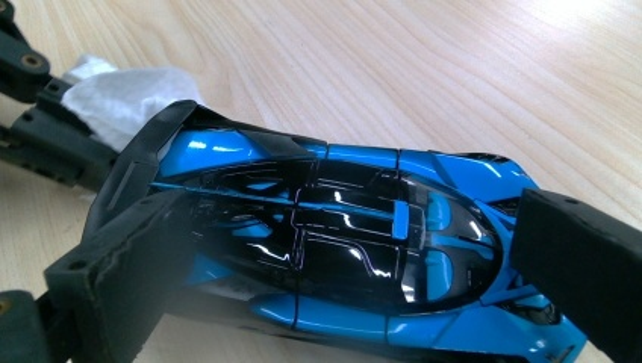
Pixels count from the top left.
Prompt: Determine whether the surface at (524,206) is positioned farther from the camera than the surface at (342,127).
Response: No

Prompt: Determine whether the surface at (439,167) is positioned farther from the camera than the car at (341,244).
Response: Yes

Prompt: Determine whether the wipe at (121,99) is positioned farther from the camera than the surface at (560,139).
Response: No

